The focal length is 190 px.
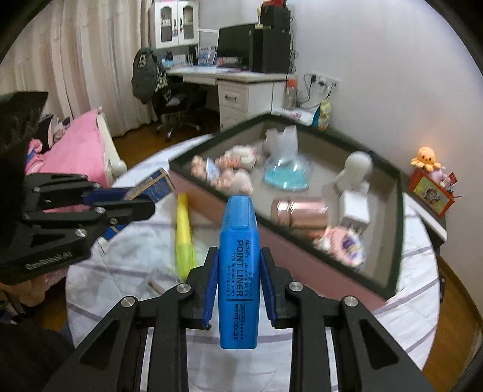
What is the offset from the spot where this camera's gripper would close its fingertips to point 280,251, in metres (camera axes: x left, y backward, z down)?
(-0.037, -0.029, 0.002)

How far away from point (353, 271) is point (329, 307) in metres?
0.07

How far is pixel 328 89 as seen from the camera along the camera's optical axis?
1014 mm

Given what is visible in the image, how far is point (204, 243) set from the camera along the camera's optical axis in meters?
0.20

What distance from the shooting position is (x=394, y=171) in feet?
0.73

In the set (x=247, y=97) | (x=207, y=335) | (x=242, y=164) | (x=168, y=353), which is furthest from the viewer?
(x=247, y=97)

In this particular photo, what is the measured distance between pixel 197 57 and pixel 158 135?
1111mm

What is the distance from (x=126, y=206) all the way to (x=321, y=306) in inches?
5.35

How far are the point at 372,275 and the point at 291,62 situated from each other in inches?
60.30

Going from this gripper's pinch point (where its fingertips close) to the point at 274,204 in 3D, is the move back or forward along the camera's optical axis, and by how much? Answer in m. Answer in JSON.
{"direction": "forward", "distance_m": 0.052}

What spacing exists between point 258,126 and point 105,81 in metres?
2.38

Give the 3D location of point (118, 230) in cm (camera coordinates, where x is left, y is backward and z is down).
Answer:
(9.9, -13.1, 1.9)

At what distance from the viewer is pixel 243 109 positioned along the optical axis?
3.598 feet

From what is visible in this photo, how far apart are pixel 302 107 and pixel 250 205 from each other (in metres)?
1.47

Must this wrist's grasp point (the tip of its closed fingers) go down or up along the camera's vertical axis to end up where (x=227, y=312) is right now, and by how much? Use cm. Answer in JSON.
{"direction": "down", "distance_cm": 2.2}

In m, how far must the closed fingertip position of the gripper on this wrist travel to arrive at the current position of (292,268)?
0.06

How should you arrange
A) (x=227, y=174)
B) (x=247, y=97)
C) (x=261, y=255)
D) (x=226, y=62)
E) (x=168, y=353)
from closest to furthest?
1. (x=168, y=353)
2. (x=261, y=255)
3. (x=227, y=174)
4. (x=247, y=97)
5. (x=226, y=62)

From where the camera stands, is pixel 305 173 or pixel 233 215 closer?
pixel 233 215

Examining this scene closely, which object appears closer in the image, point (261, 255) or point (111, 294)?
point (261, 255)

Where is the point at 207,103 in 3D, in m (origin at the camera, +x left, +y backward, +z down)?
(0.392, -2.150, -1.346)

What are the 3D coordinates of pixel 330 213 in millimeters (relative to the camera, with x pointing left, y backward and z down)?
(-122, -224, 8)

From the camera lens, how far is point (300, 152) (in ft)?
1.05

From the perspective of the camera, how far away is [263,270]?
0.10 meters

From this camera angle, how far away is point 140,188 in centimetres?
13.4

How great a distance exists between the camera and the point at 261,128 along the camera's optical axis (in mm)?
339

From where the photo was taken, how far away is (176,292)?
0.236 feet
